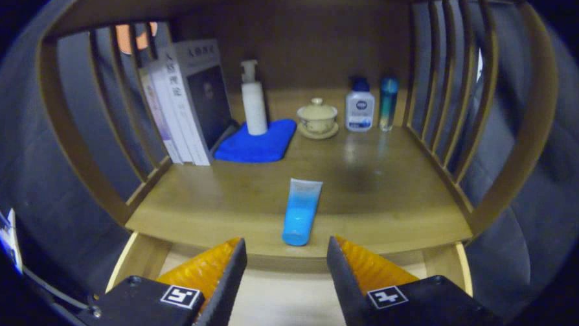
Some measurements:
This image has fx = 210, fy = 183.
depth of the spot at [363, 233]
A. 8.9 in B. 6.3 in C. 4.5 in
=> A
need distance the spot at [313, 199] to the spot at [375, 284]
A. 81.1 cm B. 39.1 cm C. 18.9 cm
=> C
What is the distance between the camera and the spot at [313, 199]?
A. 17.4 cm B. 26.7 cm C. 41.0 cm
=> B
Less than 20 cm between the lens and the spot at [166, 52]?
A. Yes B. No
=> B
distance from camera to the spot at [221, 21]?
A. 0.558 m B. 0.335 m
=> B
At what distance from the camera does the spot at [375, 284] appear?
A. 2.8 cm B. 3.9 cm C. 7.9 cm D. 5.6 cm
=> C
